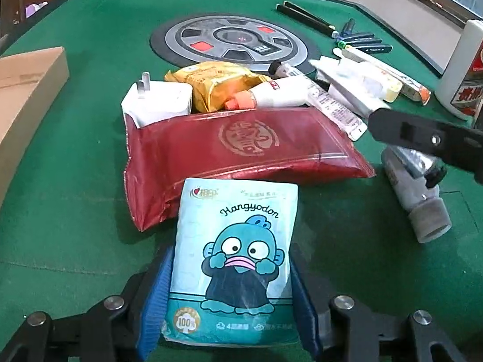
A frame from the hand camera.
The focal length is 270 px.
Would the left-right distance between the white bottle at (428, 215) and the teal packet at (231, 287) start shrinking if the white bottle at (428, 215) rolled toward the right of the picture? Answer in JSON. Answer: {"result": "no"}
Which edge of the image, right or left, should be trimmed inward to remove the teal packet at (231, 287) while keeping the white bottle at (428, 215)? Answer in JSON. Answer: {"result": "left"}
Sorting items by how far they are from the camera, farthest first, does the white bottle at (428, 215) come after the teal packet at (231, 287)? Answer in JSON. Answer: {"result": "no"}
